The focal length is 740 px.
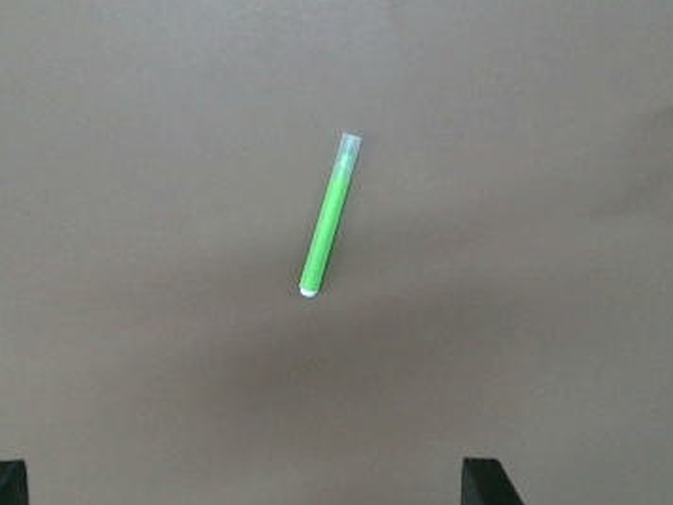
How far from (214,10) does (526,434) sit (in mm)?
421

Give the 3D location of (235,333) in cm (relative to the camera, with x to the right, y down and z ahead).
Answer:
(-8.2, 6.5, 59.7)

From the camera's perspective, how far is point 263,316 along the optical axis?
594 mm

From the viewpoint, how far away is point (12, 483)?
0.143 metres

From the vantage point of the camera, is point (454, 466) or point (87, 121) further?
point (454, 466)

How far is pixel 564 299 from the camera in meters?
0.595

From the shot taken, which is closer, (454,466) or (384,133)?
(384,133)

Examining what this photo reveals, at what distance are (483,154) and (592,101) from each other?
0.091 meters

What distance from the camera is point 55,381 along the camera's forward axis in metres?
0.604

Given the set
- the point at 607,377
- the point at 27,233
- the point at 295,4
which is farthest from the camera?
the point at 607,377

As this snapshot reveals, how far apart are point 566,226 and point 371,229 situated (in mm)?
151

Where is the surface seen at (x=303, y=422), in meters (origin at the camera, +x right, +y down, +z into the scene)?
(-0.028, 0.140, 0.616)

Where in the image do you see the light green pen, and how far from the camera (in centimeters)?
(327, 224), 56.9 centimeters

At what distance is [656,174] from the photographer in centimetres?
57.3

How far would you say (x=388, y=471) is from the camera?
62.8 cm

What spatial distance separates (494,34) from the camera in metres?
0.546

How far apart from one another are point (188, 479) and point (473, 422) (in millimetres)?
243

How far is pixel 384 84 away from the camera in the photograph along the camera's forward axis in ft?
1.813
